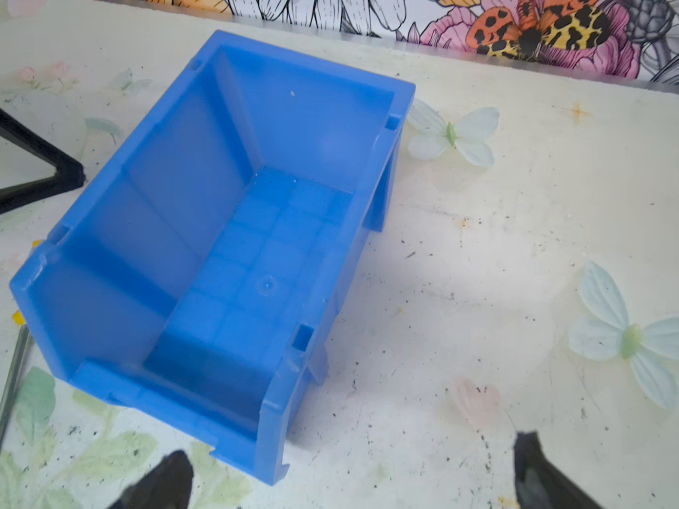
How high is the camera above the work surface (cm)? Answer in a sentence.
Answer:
The camera is at 26.4 centimetres.
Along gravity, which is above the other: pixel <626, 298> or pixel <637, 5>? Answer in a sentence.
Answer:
It's pixel <637, 5>.
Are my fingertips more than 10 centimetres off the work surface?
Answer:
Yes
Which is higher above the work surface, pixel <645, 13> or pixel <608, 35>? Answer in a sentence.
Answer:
It's pixel <645, 13>.
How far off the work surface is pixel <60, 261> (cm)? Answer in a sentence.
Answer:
Its height is 10.9 centimetres.
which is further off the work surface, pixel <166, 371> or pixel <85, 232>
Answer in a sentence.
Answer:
Pixel <85, 232> is higher.
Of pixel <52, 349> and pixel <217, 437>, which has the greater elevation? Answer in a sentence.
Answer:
Pixel <52, 349> is higher.
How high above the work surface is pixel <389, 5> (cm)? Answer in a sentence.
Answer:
It's 1.8 centimetres up.
